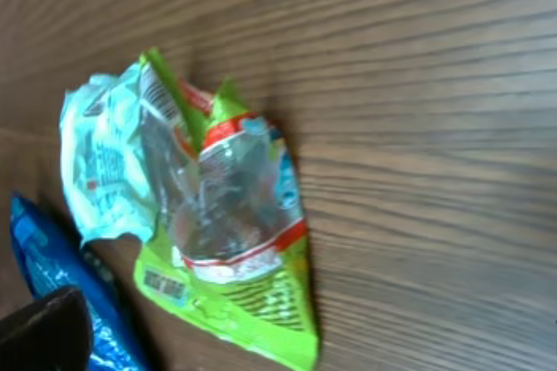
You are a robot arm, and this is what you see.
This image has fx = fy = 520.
Prompt: Is the green snack bag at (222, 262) on the gripper's right or left side?
A) right
B) left
Response: B)

Prompt: How far must I push the gripper forward so the fingertips line up with the green snack bag?
A) 14.7 cm
B) 21.3 cm
C) 10.2 cm
D) 7.1 cm
Response: A)

